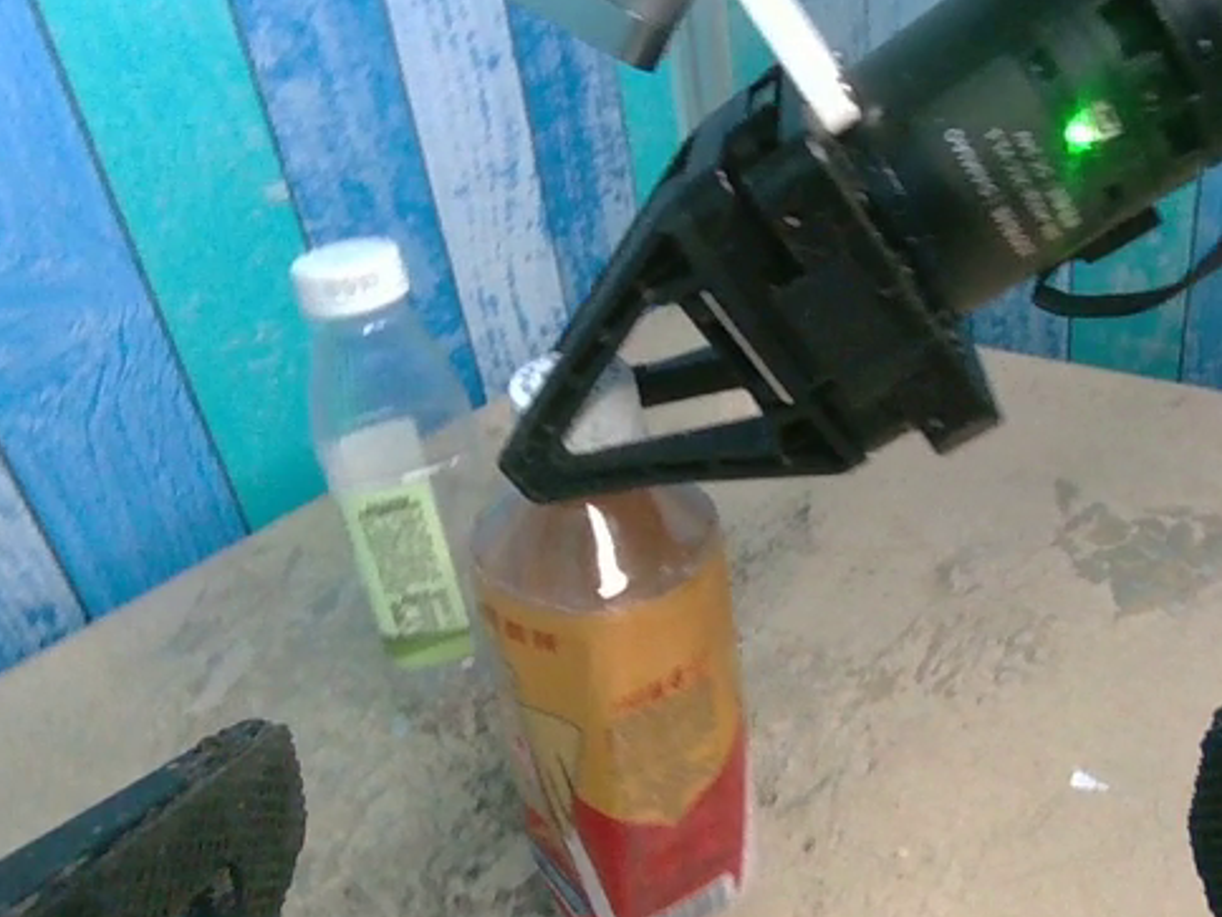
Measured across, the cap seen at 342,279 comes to 3.8 cm.
